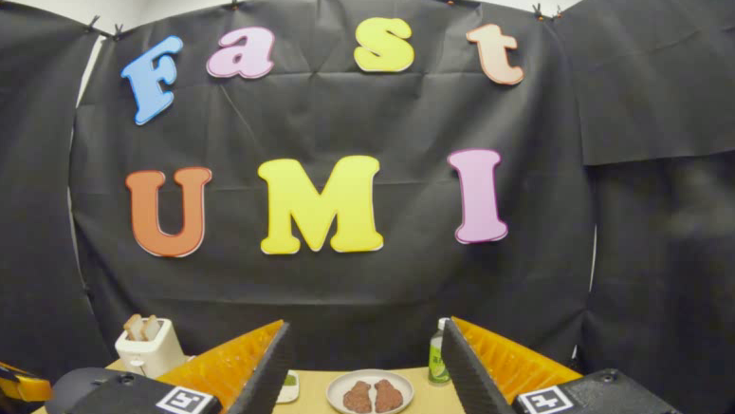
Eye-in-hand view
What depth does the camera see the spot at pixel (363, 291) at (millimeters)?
Roughly 818 mm from the viewpoint.

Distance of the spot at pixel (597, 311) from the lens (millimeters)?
The camera is 741 mm from the spot at pixel (597, 311).

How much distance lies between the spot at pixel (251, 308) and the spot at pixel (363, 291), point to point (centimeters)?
The distance is about 33.2 cm.

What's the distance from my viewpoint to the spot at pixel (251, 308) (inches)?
Roughly 31.1 in from the viewpoint.

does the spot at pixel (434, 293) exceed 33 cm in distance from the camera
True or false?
true

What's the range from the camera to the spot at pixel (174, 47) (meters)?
Close to 0.772 m.

